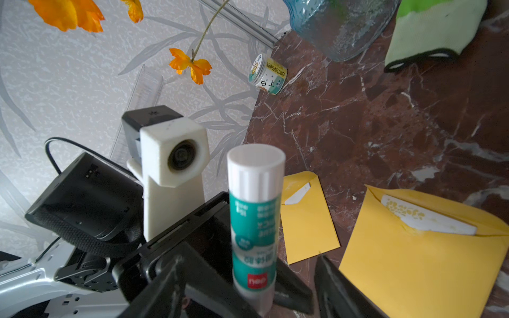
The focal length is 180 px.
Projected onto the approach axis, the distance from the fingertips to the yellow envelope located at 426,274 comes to 4.2 cm.
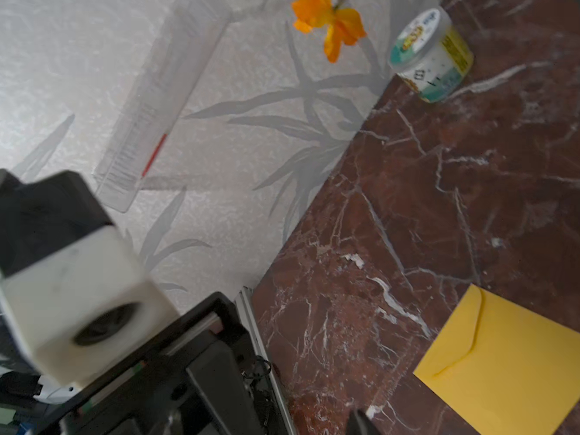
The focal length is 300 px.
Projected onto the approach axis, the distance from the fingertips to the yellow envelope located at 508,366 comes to 13.2 cm.
